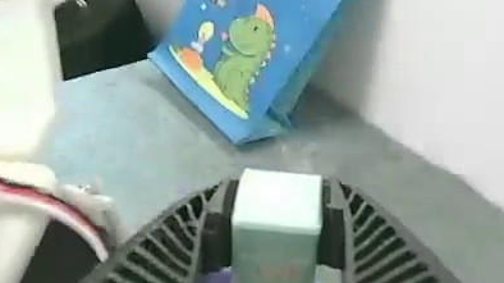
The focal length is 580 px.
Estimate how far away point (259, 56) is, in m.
0.60
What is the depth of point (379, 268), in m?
0.10
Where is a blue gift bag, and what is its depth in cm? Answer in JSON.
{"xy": [269, 10], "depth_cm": 61.1}
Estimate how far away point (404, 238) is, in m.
0.10
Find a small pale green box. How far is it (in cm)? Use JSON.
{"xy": [276, 242], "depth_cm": 11.8}
